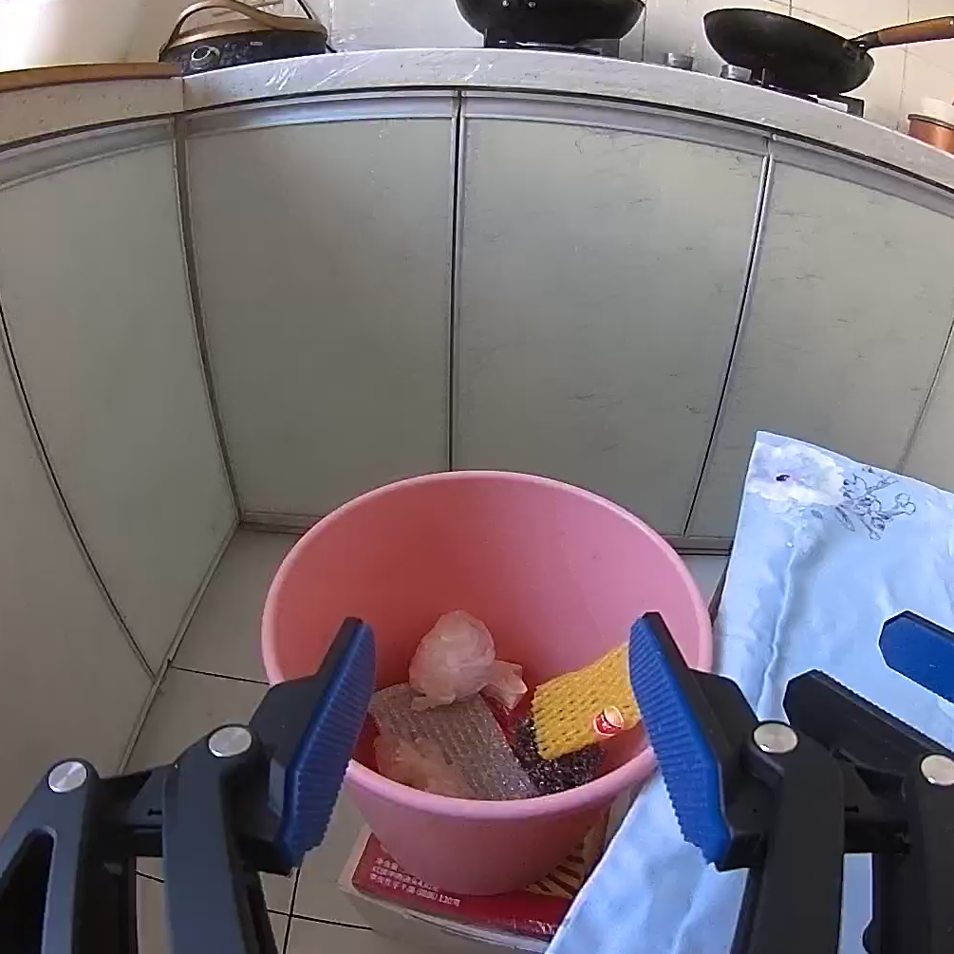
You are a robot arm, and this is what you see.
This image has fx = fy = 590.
<question>Does the pink plastic bag @ (455, 657) have a width larger than 0.031 m?
A) Yes B) No</question>
<answer>A) Yes</answer>
<question>How far apart are the pink plastic bag @ (455, 657) and the pink bin @ (555, 567) in real space, point to point?
A) 0.166 m B) 0.092 m</question>
<answer>B) 0.092 m</answer>
<question>Compare the depth of the bubble-wrap sheet @ (465, 730) and the black pan @ (787, 52). Which is farther?
A) the black pan B) the bubble-wrap sheet</question>
<answer>A) the black pan</answer>
